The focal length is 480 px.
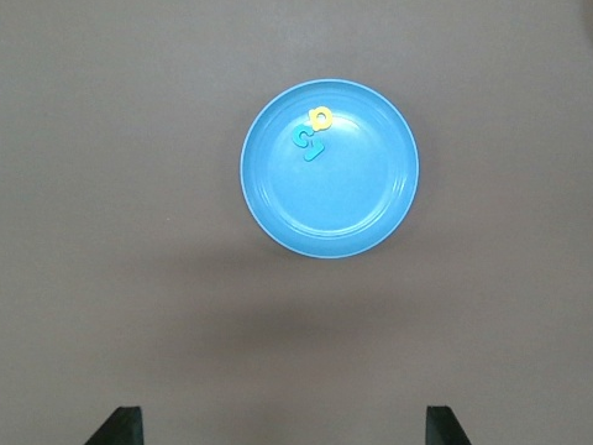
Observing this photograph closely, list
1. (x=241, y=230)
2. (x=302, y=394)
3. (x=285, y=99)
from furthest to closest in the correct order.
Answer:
(x=302, y=394) → (x=241, y=230) → (x=285, y=99)

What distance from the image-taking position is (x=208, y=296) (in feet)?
1.91

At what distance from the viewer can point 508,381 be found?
23.70 inches

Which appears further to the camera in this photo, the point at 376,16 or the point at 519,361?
the point at 519,361

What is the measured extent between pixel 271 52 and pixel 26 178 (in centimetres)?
31.3

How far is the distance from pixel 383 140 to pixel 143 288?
1.091ft

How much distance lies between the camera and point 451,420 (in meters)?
0.13

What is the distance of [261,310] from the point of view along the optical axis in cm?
58.5

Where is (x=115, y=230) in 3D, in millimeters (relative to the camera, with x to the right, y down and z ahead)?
(-211, 10, 568)

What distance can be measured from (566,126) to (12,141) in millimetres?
634

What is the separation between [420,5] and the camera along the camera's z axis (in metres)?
0.52

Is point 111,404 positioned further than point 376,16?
Yes

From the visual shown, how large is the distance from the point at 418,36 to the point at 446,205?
0.19 m

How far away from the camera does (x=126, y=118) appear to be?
0.55 meters

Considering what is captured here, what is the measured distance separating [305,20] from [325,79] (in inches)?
2.90

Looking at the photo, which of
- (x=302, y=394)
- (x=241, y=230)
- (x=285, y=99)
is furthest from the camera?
(x=302, y=394)

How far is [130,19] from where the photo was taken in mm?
527

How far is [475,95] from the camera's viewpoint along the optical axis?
0.54 meters

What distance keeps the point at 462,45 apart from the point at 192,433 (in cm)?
57.4

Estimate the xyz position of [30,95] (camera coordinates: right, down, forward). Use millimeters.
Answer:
(-294, -140, 541)

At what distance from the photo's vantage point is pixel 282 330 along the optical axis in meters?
0.59

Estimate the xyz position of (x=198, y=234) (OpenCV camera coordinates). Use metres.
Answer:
(-0.115, 0.014, 0.569)

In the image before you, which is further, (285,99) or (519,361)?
(519,361)
